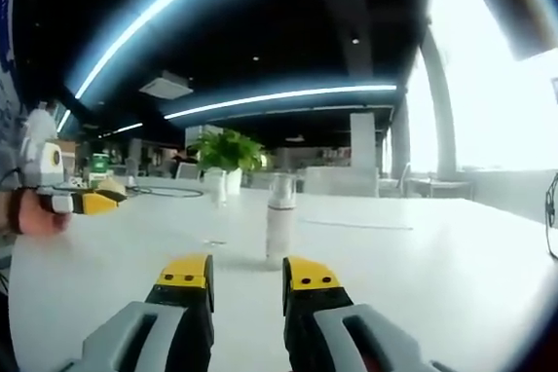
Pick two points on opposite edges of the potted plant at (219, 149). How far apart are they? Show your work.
Real size ≈ 26.8 cm
Opposite edges: (201, 134), (244, 170)
Size in pixels = √((244 − 201)² + (170 − 134)²) = 56 px
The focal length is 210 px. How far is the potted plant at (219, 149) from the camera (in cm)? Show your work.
Distance = focal length × real size / size in pixels = 210 × 26.8 / 56 = 100.5 cm
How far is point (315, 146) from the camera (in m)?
4.899
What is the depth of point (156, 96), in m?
4.094
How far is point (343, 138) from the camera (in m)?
4.840
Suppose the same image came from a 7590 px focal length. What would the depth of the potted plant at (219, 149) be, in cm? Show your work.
Distance = focal length × real size / size in pixels = 7590 × 26.8 / 56 = 3632.4 cm
